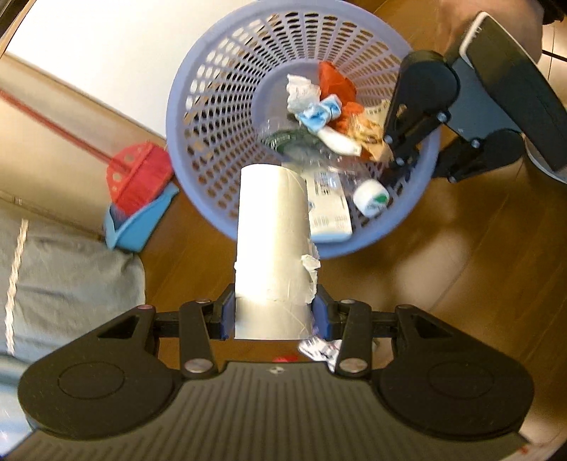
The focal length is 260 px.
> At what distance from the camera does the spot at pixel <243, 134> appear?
Roughly 29.1 centimeters
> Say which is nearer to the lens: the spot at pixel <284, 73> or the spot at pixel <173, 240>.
The spot at pixel <284, 73>
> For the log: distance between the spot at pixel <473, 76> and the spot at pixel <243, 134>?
Roughly 25.0 centimeters
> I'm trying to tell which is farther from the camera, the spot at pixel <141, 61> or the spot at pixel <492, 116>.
The spot at pixel <141, 61>
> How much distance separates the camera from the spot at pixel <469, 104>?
Roughly 12.0 centimeters
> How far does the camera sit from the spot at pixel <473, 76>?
Roughly 9.9 centimeters
